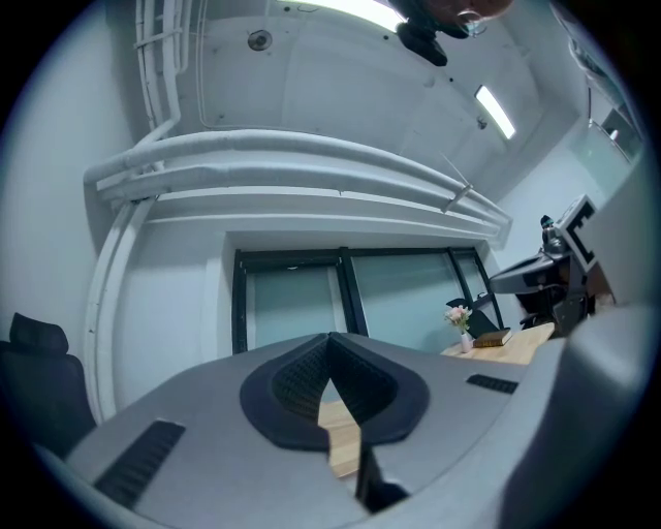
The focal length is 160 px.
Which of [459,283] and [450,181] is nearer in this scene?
[450,181]

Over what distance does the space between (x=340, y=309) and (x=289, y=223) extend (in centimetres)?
77.7

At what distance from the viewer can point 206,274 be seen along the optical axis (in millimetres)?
751

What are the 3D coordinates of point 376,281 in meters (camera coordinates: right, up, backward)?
(0.452, -0.199, -1.439)

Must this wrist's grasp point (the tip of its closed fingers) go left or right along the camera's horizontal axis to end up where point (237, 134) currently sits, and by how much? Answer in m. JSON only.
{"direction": "left", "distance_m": 0.462}

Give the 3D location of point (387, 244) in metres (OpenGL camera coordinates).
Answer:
(0.594, 0.167, -1.512)

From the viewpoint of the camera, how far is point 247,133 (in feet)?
1.933

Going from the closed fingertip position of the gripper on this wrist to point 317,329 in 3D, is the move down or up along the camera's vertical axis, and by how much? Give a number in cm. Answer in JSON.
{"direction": "down", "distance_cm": 46.6}

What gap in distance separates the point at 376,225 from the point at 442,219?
1.058 metres

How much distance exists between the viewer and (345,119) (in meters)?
1.492

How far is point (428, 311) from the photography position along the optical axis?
1446 mm

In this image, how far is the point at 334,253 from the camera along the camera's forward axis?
1.367 meters

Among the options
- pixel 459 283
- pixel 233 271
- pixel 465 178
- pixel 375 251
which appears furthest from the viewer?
pixel 465 178

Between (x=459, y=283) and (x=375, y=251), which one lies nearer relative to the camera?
(x=375, y=251)

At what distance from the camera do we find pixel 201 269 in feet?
2.498

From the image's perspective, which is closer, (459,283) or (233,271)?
(233,271)

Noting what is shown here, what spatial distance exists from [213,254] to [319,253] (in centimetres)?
80.8

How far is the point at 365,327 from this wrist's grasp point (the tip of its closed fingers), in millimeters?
1135

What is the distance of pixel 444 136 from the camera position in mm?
1736

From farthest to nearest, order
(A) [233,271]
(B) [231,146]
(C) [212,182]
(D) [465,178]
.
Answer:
1. (D) [465,178]
2. (A) [233,271]
3. (C) [212,182]
4. (B) [231,146]

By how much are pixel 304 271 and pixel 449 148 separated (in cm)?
313.1

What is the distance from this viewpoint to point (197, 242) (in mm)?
819

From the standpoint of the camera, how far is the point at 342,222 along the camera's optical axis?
1197 mm

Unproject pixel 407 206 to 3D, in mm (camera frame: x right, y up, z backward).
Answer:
(753, 527, -1358)

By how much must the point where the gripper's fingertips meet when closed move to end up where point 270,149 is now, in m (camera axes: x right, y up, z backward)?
(-0.312, 0.629, -0.562)

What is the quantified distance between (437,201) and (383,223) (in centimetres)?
62.8

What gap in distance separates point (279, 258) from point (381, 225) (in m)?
0.911
